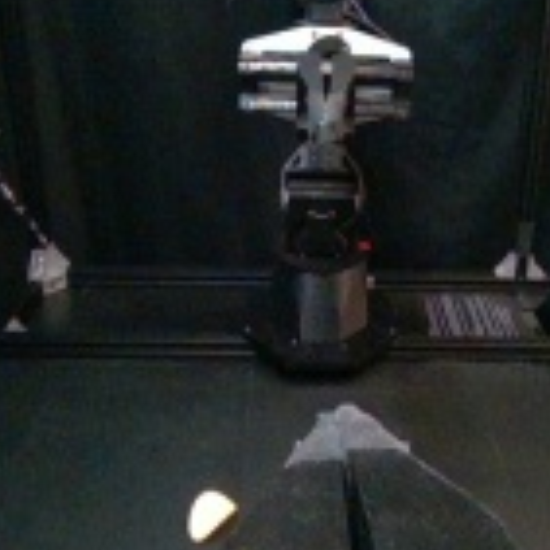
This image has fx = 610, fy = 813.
camera depth of the spot at pixel [154, 360]: 85.3 centimeters
the spot at pixel [118, 360] depth: 86.2 centimeters
estimated 3D distance, the spot at pixel [154, 360] to the spot at pixel [134, 37]: 41.3 centimeters
the spot at pixel [68, 204] z distance from camera: 109.4 centimeters
camera range to the spot at pixel [134, 37]: 101.5 centimeters
camera depth of the spot at pixel [243, 157]: 104.6 centimeters
